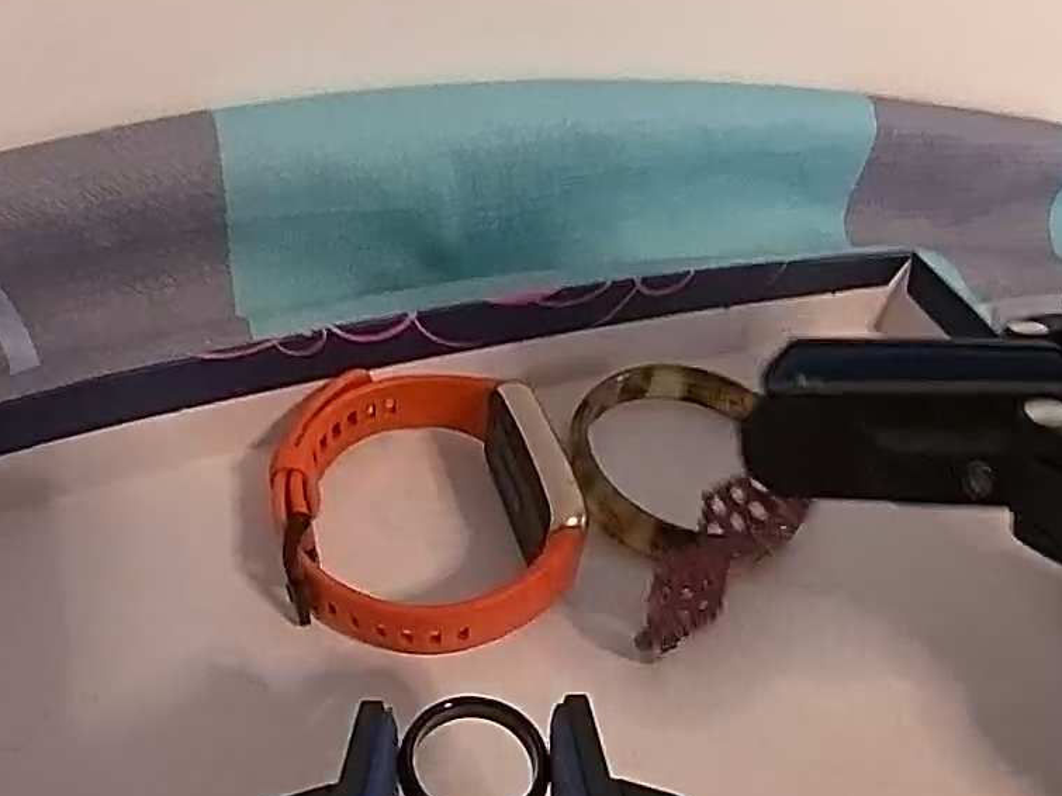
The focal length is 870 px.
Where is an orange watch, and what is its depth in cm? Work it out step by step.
Location: (526, 460)
Edge pixels: (273, 508), (585, 520)
Span in pixels = √((585 - 273)² + (520 - 508)²) = 312 px
Real span ≈ 6.2 cm
Depth = focal length · real span / span in pixels = 870 · 6.2 / 312 = 17.3 cm
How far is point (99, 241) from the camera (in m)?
0.226
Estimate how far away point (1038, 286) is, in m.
0.295
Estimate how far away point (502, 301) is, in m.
0.201
